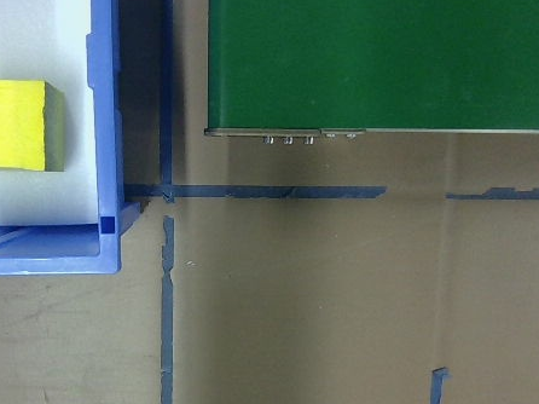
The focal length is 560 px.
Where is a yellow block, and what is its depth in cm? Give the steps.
Pixel: (4, 123)
Opposite edges: (6, 167), (7, 80)
Size in the image = sqrt((7 - 6)**2 + (167 - 80)**2) = 87 px
True size ~ 5.9 cm
Depth = focal length * true size / size in the image = 560 * 5.9 / 87 = 38.0 cm
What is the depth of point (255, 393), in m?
0.497
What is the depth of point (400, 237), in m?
0.480
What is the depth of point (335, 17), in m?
0.386
